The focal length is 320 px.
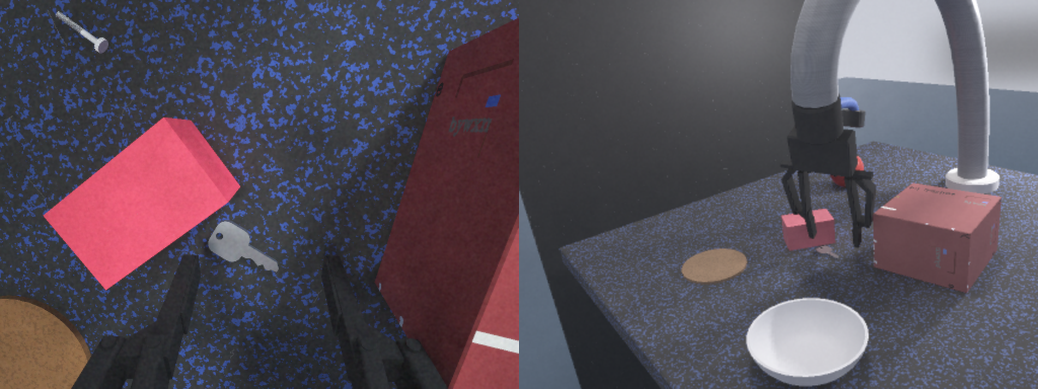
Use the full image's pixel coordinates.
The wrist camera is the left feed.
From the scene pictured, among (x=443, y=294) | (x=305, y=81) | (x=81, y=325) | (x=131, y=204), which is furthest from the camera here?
(x=81, y=325)

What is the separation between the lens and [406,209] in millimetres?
156

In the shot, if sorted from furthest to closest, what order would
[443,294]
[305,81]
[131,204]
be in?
[305,81]
[131,204]
[443,294]

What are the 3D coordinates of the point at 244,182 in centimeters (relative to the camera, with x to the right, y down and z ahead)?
(-0.8, -0.6, 17.1)

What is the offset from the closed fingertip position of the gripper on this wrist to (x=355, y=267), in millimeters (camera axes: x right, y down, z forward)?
(51, 6, 22)

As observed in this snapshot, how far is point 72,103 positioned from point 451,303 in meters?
0.193

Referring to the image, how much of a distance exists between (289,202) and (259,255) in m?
0.033

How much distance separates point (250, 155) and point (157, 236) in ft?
0.203

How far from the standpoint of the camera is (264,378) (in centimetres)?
19.3

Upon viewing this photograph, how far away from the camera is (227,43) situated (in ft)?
0.517

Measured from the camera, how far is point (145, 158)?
0.132m

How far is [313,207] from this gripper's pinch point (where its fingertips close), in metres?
0.042

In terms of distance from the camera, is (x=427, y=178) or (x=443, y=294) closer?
(x=443, y=294)

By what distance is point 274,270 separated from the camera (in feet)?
0.576

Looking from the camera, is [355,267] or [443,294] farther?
[355,267]

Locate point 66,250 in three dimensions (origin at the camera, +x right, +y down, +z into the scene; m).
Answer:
(-0.112, 0.033, 0.186)

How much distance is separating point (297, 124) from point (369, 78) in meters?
0.040

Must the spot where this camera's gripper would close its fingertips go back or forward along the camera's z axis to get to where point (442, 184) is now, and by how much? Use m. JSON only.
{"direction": "back", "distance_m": 0.024}

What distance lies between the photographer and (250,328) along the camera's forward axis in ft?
0.614

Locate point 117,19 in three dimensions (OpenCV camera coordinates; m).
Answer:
(-0.071, -0.087, 0.159)

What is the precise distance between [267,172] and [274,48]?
6.1 cm

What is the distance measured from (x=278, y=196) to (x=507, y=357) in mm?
109

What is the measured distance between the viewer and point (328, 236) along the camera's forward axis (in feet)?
0.567

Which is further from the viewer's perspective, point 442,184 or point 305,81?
point 305,81

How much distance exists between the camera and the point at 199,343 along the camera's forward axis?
19.2 centimetres

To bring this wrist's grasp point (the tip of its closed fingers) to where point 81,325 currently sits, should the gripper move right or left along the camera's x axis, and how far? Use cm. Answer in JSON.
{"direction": "left", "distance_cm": 10.9}

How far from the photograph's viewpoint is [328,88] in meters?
0.158
